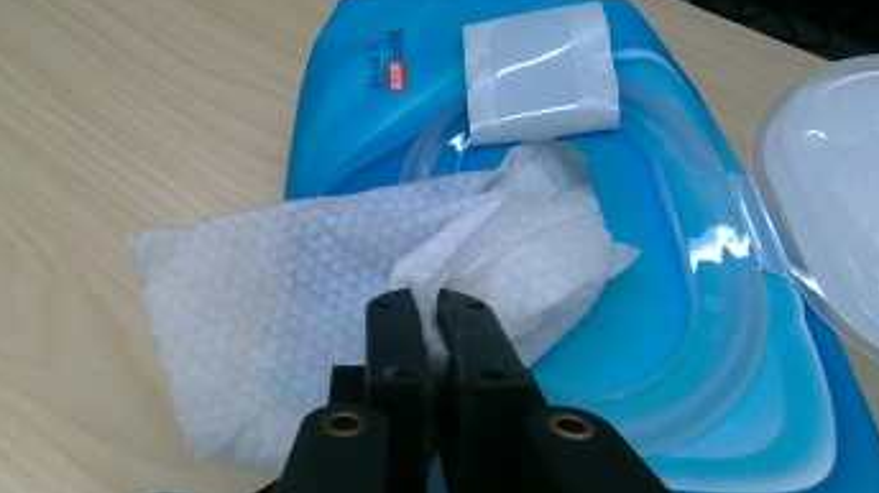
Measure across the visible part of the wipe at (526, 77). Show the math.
Physical size: about 3.8 cm
Edges: (467, 87), (611, 64)
Apparent size = sqrt((611 - 467)^2 + (87 - 64)^2) = 146 px
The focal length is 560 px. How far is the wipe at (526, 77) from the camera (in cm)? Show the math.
Distance from the camera = focal length * physical size / apparent size = 560 * 3.8 / 146 = 14.6 cm
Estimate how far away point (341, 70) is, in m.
0.166
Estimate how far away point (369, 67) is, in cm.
16.5
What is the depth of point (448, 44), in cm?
16.3
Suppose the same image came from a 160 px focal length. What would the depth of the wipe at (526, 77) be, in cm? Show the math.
Distance from the camera = focal length * physical size / apparent size = 160 * 3.8 / 146 = 4.2 cm
